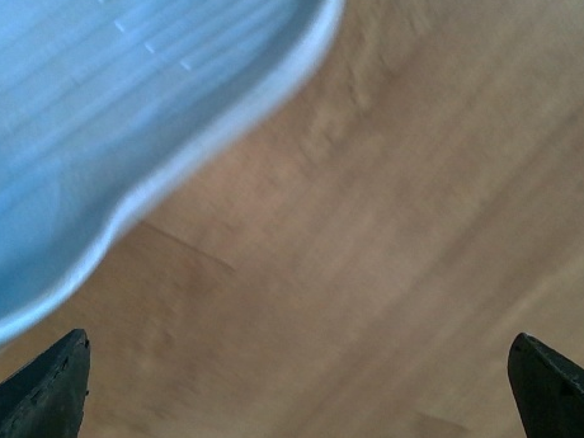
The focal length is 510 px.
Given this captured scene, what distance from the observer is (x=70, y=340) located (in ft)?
0.30

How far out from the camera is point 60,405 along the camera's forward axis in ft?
0.27

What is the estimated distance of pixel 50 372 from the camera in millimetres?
80

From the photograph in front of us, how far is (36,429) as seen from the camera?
7.5cm

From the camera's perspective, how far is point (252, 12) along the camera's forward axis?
0.17m

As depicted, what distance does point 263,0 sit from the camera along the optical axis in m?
0.17

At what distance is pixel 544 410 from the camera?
9.1 cm

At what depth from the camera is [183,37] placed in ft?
0.55
